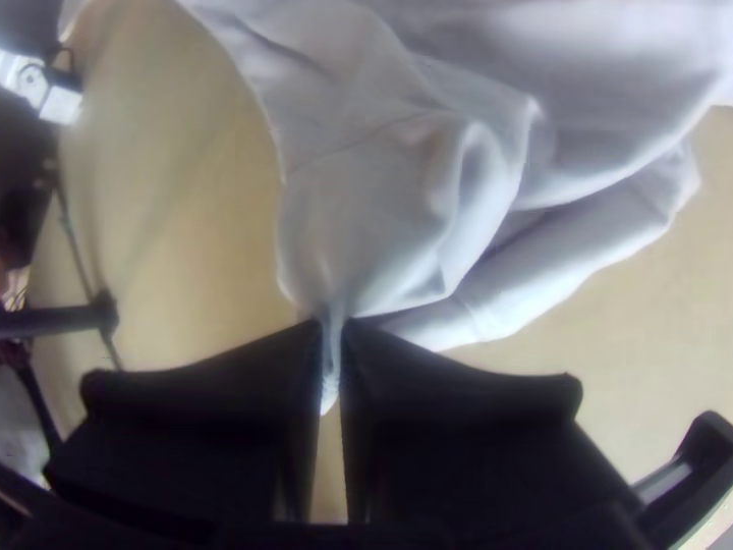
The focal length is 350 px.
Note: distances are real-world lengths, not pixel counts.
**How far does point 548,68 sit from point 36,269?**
0.735 meters

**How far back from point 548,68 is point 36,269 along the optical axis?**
0.236 meters

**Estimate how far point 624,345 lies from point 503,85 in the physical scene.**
0.171 meters

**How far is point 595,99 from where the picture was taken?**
0.160 meters

